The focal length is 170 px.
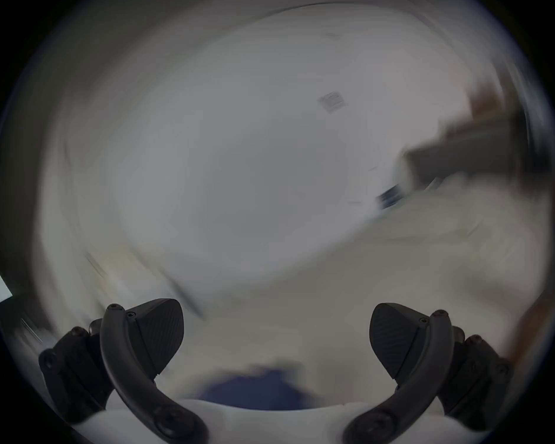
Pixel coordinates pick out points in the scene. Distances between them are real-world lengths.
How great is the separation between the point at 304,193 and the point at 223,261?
81.5 cm

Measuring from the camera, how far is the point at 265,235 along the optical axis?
1.22 metres

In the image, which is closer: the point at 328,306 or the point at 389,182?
the point at 328,306

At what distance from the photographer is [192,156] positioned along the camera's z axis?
1173 mm

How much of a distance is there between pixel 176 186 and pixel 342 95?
157.0cm

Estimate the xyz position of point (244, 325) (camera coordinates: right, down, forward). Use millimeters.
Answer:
(-162, 505, 706)

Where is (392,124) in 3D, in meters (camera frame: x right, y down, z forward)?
(0.996, -0.857, 1.069)

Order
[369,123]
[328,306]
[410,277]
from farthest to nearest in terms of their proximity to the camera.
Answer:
[369,123] → [328,306] → [410,277]

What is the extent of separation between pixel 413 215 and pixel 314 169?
0.74 meters

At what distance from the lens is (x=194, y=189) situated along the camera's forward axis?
3.934 ft

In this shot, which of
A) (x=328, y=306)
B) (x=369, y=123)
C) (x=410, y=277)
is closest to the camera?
(x=410, y=277)

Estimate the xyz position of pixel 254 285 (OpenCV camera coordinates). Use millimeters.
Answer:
(-164, 453, 1130)

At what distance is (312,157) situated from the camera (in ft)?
3.77

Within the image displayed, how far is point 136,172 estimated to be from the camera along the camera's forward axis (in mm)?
1194

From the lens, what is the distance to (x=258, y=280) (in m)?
1.26

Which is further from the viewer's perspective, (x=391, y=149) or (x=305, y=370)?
(x=391, y=149)

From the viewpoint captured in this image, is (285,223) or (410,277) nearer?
(410,277)

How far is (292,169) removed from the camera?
1.16 meters

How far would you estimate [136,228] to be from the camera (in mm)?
1252

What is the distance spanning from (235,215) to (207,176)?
1.275ft

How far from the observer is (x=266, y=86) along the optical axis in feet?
3.59

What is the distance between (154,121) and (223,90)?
74.8 centimetres

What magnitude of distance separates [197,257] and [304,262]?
0.86m
